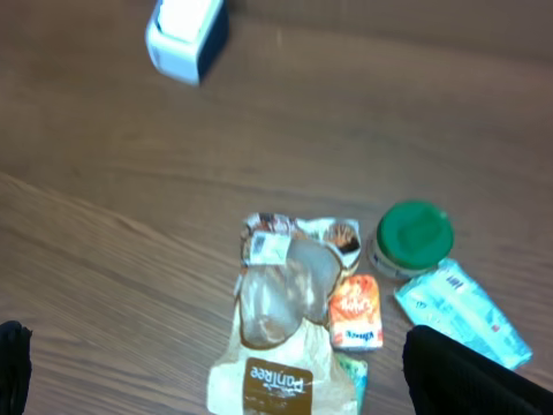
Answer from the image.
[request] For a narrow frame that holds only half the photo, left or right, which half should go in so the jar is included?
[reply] right
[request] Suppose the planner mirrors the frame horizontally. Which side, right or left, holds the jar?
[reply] left
